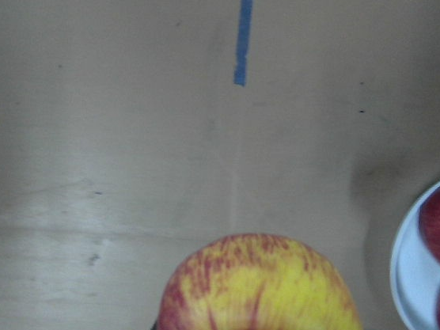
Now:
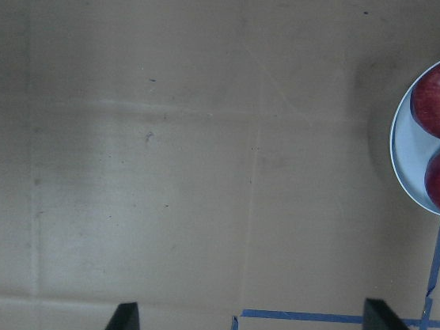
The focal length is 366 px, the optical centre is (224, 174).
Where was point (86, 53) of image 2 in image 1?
[11, 160]
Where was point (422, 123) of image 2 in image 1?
[433, 255]
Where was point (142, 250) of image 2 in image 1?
out of view
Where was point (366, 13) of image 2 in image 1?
[361, 111]
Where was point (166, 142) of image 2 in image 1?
[114, 266]
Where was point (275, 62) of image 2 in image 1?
[249, 170]
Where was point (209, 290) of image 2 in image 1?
out of view
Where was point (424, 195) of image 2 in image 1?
[434, 327]
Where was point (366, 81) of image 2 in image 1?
[362, 192]
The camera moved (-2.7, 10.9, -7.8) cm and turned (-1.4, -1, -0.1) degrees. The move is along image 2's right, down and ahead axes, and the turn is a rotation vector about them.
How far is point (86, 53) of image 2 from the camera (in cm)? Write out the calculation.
Match in image 1: (11, 160)
Lens distortion: small
Without the rotation = (11, 160) rotated by (1.4, 1, 0.1) degrees = (19, 151)
Parallax in y = 151 - 53 = 98 px
Pixels from centre = 151 - 174 = -23 px
Depth = (focal length * move down - pixels from centre * move ahead) / parallax = (366 * 10.9 - (-23) * (-7.8)) / 98 = (3989.4 - 179.4) / 98 = 3810 / 98 = 38.9 cm
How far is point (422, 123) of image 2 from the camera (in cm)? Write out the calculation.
Match in image 1: (433, 255)
Lens distortion: small
Without the rotation = (433, 255) rotated by (1.4, 1, 0.1) degrees = (440, 247)
Parallax in y = 247 - 123 = 124 px
Pixels from centre = 247 - 174 = 73 px
Depth = (focal length * move down - pixels from centre * move ahead) / parallax = (366 * 10.9 - 73 * (-7.8)) / 124 = (3989.4 - (-569.4)) / 124 = 4558.8 / 124 = 36.8 cm
